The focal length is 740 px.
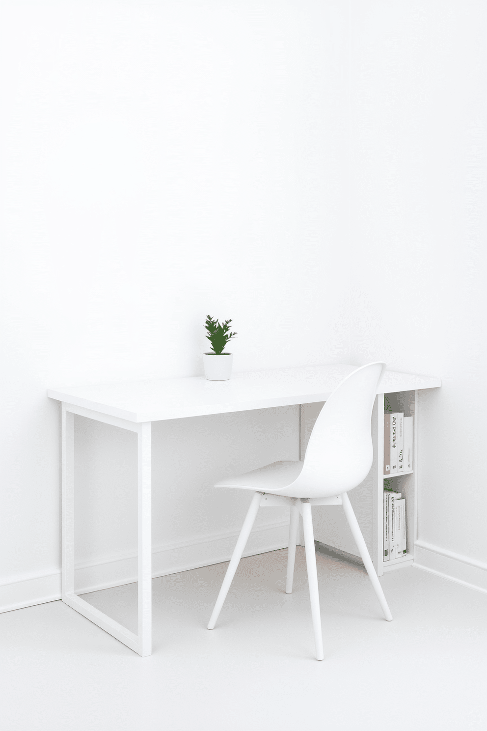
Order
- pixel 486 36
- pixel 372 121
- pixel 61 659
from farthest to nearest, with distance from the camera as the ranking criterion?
pixel 372 121, pixel 486 36, pixel 61 659

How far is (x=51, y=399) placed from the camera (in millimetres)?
2375

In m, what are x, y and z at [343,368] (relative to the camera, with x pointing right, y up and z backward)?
(0.40, -0.01, -2.91)

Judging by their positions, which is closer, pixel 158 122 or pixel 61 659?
pixel 61 659

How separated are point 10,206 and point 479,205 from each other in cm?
153

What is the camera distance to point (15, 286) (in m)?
2.27

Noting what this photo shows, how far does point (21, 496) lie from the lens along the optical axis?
2336 millimetres

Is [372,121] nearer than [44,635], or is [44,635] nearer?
[44,635]

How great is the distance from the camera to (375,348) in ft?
9.77

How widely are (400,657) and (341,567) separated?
0.70m

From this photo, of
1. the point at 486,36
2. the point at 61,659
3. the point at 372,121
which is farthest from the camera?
the point at 372,121

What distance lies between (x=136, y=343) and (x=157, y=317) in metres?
0.12

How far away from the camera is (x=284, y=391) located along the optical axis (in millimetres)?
2328

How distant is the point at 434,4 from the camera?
2.59 m

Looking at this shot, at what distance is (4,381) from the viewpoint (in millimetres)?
2273

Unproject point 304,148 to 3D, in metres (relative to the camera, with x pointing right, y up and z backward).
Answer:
(0.24, 0.86, -2.90)

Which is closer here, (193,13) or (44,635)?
(44,635)

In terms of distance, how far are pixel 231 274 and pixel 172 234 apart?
29cm

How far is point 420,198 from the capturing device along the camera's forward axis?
2.71m

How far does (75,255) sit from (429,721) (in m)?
1.67

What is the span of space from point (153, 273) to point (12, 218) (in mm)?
514

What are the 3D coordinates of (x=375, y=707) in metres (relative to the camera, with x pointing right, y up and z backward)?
(0.32, -0.82, -1.77)

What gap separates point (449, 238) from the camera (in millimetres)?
2605
